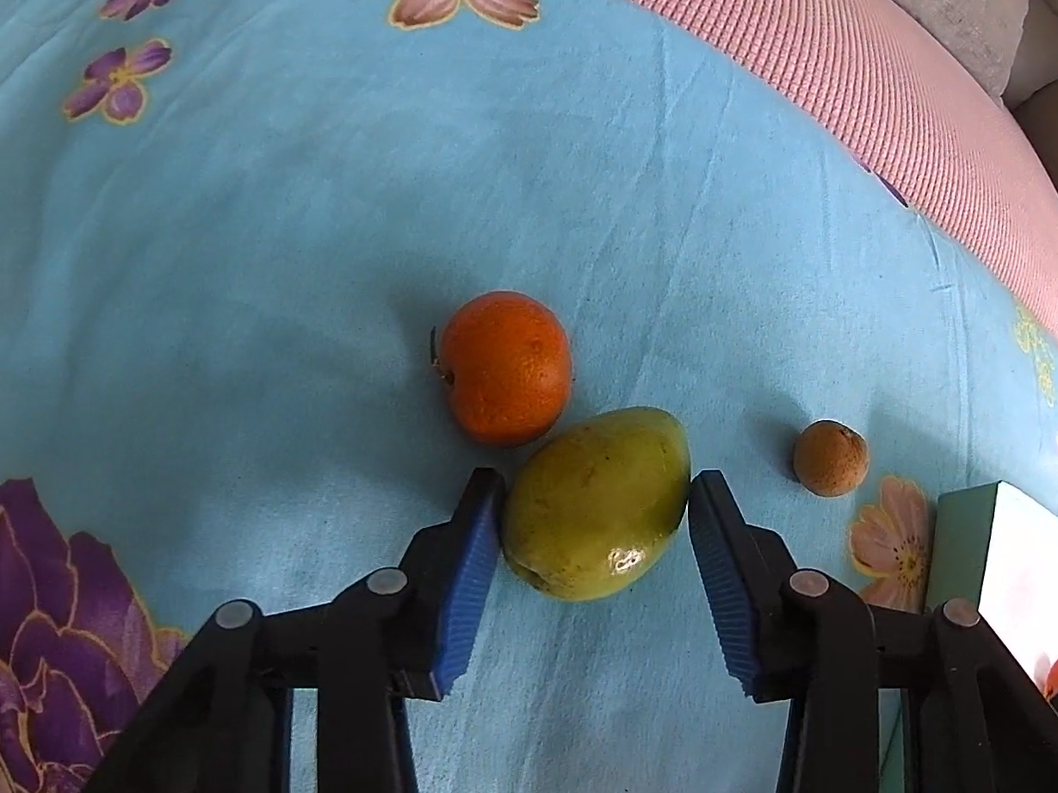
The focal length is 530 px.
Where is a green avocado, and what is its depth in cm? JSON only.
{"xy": [593, 507], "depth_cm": 9.9}
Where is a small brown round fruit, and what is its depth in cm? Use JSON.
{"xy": [828, 452], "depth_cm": 14.9}
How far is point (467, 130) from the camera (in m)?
0.156
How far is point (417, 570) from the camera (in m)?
0.078
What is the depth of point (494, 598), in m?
0.113
